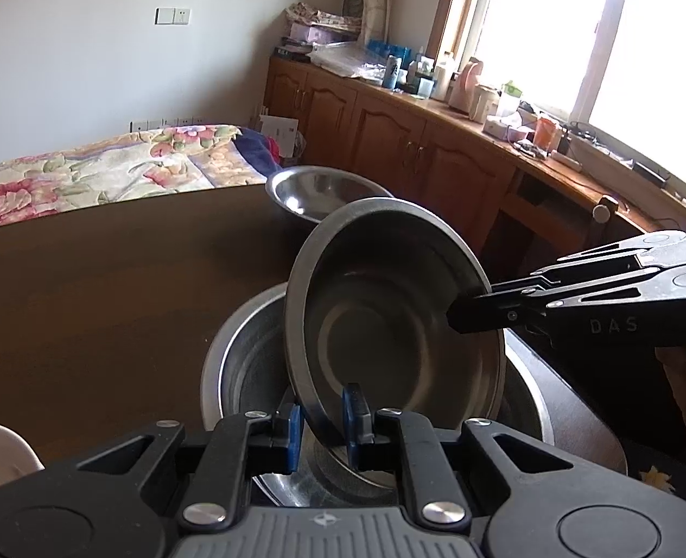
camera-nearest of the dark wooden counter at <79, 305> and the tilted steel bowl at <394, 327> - The tilted steel bowl
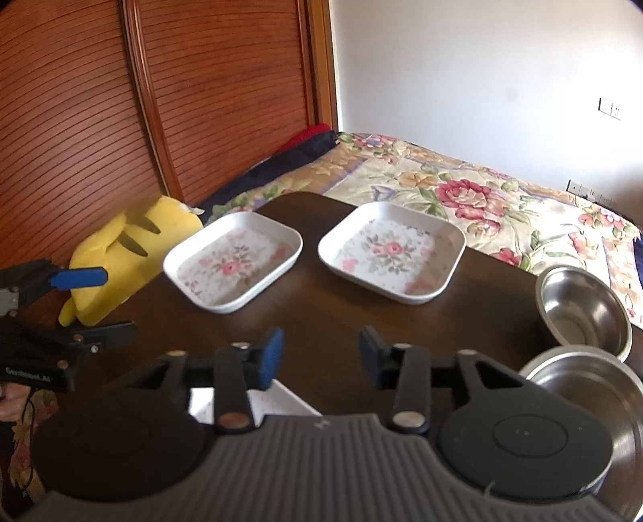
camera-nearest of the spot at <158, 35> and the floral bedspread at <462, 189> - The spot at <158, 35>
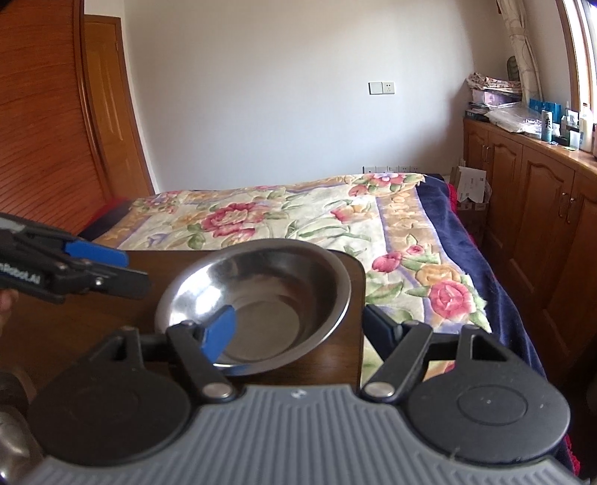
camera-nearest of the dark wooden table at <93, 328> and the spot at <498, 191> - The dark wooden table at <93, 328>
